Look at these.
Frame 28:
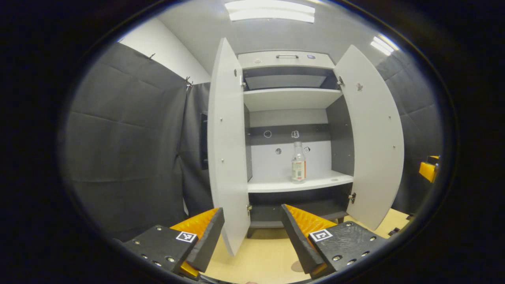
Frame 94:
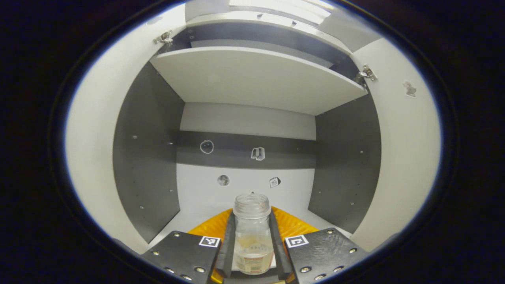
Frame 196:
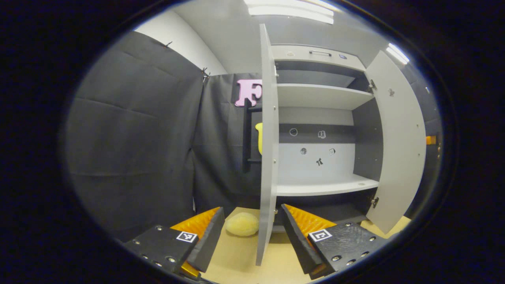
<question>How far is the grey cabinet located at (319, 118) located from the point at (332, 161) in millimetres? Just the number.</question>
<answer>306</answer>
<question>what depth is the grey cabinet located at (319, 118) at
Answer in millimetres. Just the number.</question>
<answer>669</answer>
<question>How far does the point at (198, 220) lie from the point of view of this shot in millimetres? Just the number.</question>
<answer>99</answer>
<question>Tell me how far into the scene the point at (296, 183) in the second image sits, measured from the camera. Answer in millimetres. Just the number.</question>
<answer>441</answer>
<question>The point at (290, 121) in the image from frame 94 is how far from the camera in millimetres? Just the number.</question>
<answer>455</answer>
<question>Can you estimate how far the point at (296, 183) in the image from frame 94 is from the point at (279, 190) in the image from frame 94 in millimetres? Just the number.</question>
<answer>78</answer>
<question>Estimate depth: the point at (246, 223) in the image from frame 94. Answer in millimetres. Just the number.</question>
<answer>101</answer>
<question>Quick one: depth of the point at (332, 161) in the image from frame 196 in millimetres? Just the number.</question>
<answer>644</answer>
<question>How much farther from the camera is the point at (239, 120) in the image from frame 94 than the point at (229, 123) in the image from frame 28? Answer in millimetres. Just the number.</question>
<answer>96</answer>
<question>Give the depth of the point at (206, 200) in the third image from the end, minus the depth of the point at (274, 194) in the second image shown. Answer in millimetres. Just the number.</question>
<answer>505</answer>
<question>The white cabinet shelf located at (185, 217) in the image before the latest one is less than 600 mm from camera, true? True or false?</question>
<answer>true</answer>
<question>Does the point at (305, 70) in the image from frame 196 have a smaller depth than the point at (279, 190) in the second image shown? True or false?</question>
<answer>false</answer>
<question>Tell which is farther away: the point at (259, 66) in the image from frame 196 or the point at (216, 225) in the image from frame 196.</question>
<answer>point at (259, 66) in the image from frame 196</answer>
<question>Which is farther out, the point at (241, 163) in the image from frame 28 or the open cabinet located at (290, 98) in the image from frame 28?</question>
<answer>open cabinet located at (290, 98) in the image from frame 28</answer>
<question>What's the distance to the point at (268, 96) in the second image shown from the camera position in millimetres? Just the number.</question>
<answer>352</answer>
